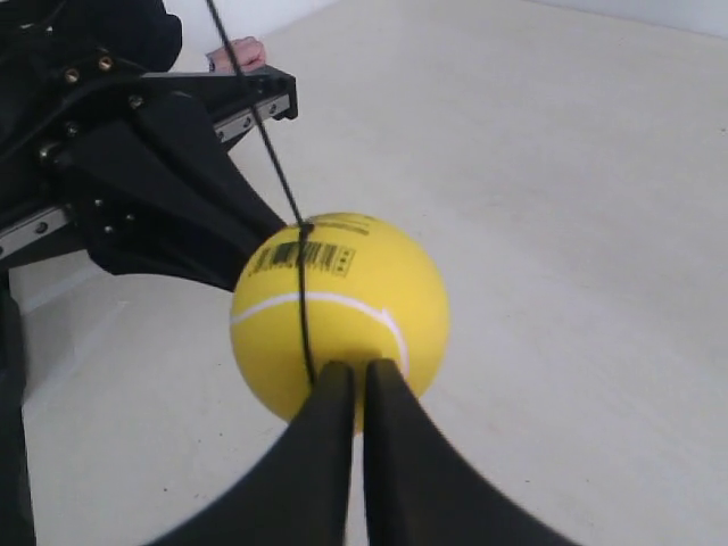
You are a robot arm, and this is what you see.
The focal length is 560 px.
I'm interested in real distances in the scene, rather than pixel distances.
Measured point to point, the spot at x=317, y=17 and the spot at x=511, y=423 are 803 mm apart.
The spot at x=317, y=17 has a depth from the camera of 930 mm.
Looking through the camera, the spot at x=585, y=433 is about 289 mm away.
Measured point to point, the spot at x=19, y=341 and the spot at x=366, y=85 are 450 mm apart.
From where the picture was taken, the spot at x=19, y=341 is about 451 mm away.
